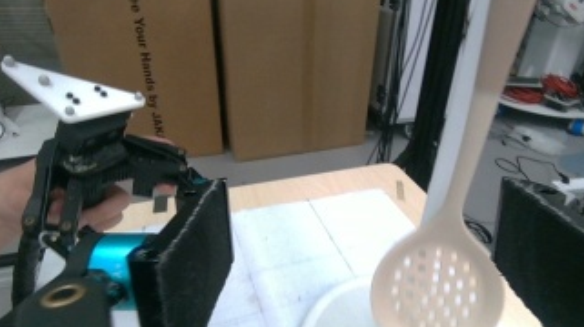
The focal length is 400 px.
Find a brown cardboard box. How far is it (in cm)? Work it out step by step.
Pixel: (130, 19)
Opposite edges: (64, 67), (212, 56)
Apparent span = sqrt((212 - 64)**2 + (67 - 56)**2) = 148 px
True span ~ 58.3 cm
Depth = focal length * true span / apparent span = 400 * 58.3 / 148 = 157.6 cm
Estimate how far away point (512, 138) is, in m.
2.30
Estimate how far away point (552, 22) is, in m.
2.28
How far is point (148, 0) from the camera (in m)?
1.54
